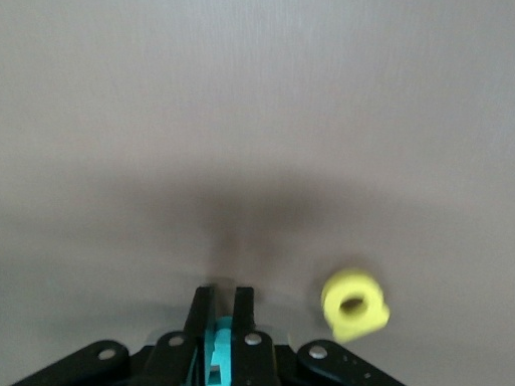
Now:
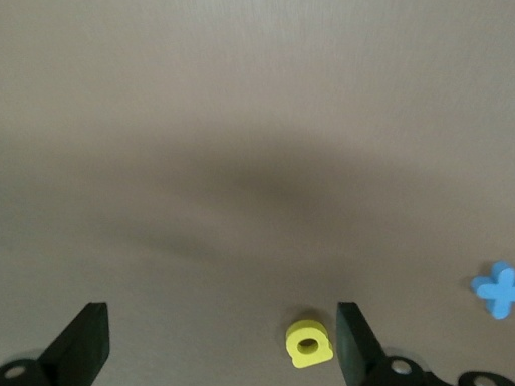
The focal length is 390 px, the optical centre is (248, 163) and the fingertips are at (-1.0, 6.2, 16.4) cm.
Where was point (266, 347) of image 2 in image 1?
[292, 320]
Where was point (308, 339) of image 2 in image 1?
[354, 298]
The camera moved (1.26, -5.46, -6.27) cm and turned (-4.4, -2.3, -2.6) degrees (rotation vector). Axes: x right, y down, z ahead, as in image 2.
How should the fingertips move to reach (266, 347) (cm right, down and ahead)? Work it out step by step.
Match in image 1: (292, 320)
Lens distortion: small
Without the rotation = (292, 320) rotated by (4.4, 2.3, 2.6) degrees = (300, 289)
Shift in y = 289 - 347 = -58 px
Pixels from centre = 289 - 163 = 126 px
Depth = (focal length × move down - pixels from centre × move ahead) / shift = (390 × (-5.46) - 126 × (-6.27)) / (-58) = (-2129.4 - (-790.02)) / (-58) = -1339.38 / (-58) = 23.1 cm
Right of the camera = (x - centre x) × depth / focal length = (266 - 248) × 23.1 / 390 = 1.1 cm
Down from the camera = (y - centre y) × depth / focal length = (347 - 163) × 23.1 / 390 = 10.9 cm
Offset = (right, down, depth) - fingertips = (1.1, 10.9, 23.1) - (-1.0, 6.2, 16.4) = (2.1, 4.7, 6.7) cm
Would closing now pinch that exact spot? no
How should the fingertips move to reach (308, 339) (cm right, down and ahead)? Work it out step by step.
Match in image 1: (354, 298)
Lens distortion: small
Without the rotation = (354, 298) rotated by (4.4, 2.3, 2.6) degrees = (363, 272)
Shift in y = 272 - 339 = -67 px
Pixels from centre = 272 - 163 = 109 px
Depth = (focal length × move down - pixels from centre × move ahead) / shift = (390 × (-5.46) - 109 × (-6.27)) / (-67) = (-2129.4 - (-683.43)) / (-67) = -1445.97 / (-67) = 21.6 cm
Right of the camera = (x - centre x) × depth / focal length = (308 - 248) × 21.6 / 390 = 3.3 cm
Down from the camera = (y - centre y) × depth / focal length = (339 - 163) × 21.6 / 390 = 9.7 cm
Offset = (right, down, depth) - fingertips = (3.3, 9.7, 21.6) - (-1.0, 6.2, 16.4) = (4.3, 3.5, 5.2) cm
Would closing now pinch that exact spot? no
